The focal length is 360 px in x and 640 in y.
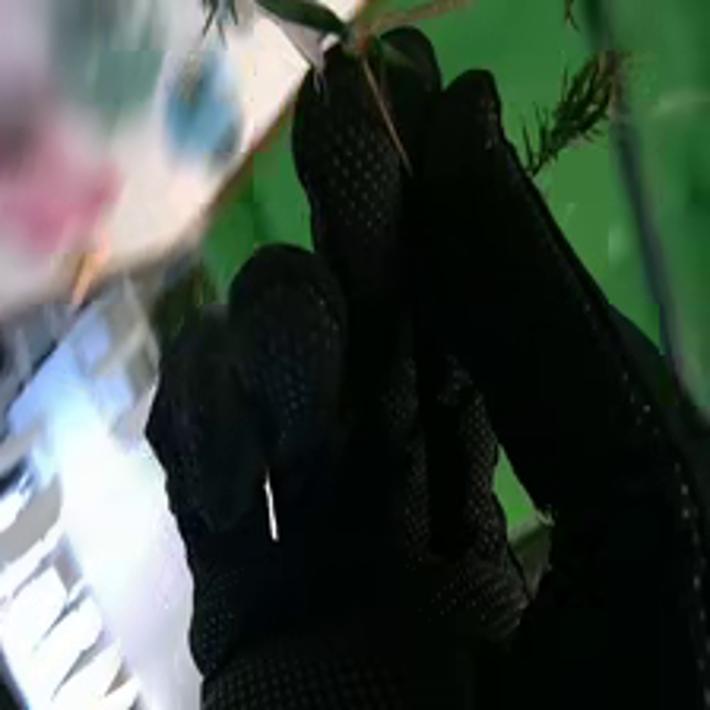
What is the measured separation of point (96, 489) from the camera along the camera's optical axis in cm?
297.2

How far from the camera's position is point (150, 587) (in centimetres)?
304.4

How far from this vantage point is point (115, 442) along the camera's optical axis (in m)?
2.906

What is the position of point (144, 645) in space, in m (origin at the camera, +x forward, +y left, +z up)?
(3.116, 1.880, -1.445)

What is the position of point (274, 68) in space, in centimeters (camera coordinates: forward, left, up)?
(32.1, 7.6, 14.4)

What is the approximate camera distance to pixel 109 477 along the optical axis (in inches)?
116.12

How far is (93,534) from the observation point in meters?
3.024

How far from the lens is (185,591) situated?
3.019m

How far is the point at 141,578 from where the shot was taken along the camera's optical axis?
3038mm

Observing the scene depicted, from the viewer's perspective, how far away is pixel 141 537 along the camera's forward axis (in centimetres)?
299.1

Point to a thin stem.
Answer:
(378,99)
